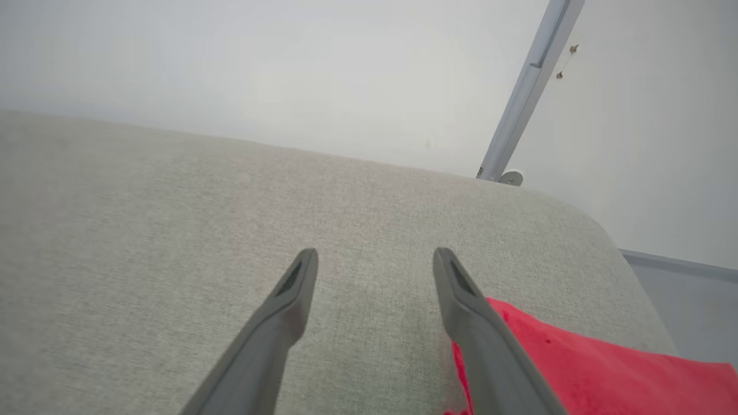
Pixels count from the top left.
Please report the distance between the lens and the garment seen at 582,363. Use cm. Round it. Leave out the unit.
14
Estimate how far from the lens the grey metal post seen at 531,75 is. Use cm. Round it. Leave out the unit.
42
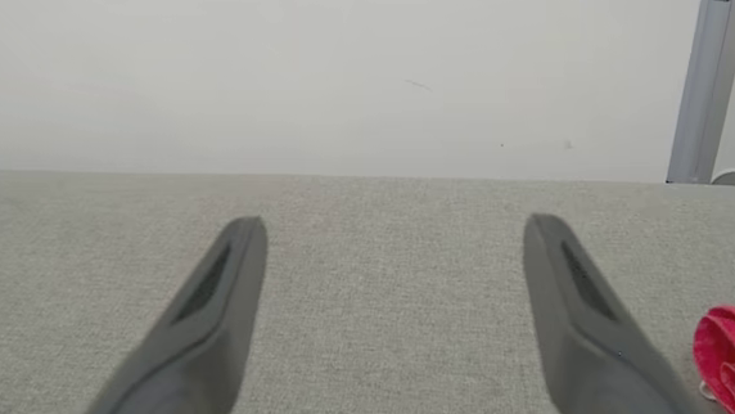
Please report the distance between the lens and pixel 567,89. Use cm. Round it. Leave out the unit.
61
Estimate how far from the lens pixel 107,113 is. Use cm. Round it. Leave out the unit.
67
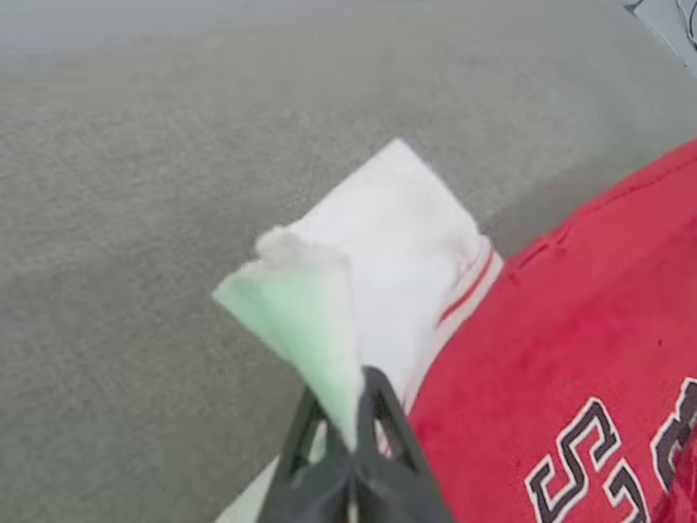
Please report the distance between the lens and pixel 75,118. Use cm. Round it. Leave out the unit.
24
Estimate how far from the lens pixel 38,300 is. Use cm. Round it. Leave out the unit.
19
